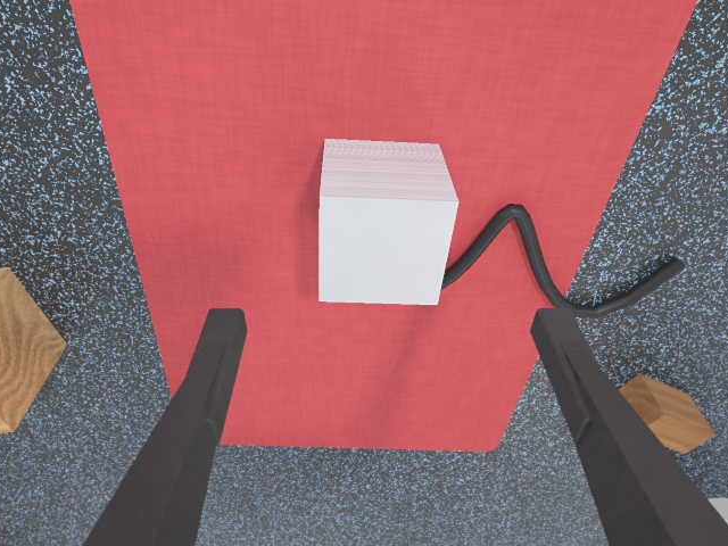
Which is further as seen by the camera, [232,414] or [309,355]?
[232,414]

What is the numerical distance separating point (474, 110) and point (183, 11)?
0.112m

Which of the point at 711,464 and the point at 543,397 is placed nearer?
the point at 543,397

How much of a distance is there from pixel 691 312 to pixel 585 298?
0.202ft

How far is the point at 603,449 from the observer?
0.348 ft

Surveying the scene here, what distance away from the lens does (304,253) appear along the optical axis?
234 millimetres

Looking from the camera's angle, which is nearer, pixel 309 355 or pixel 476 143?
pixel 476 143

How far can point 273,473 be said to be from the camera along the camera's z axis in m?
0.358

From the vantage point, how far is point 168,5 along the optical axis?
16.8 centimetres

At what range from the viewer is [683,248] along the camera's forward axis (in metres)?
0.238

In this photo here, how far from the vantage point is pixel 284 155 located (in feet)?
0.666

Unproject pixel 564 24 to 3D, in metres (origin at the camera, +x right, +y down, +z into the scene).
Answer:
(0.071, -0.088, 0.175)

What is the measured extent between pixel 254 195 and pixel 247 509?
28.7 centimetres

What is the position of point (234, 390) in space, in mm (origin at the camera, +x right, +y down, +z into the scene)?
(-79, 71, 297)

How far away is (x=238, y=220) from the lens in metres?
0.222

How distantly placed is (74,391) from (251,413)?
10.6cm

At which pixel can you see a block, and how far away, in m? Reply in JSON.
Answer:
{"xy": [383, 222], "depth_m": 0.169}

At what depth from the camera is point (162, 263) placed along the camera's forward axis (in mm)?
236
